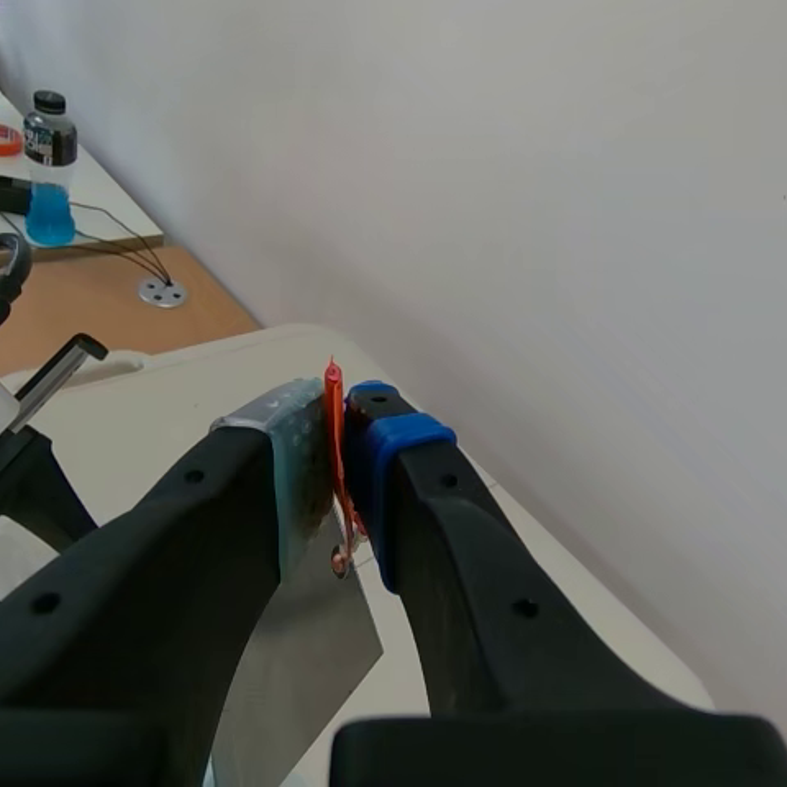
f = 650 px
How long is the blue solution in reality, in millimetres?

94

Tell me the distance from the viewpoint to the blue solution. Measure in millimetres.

987

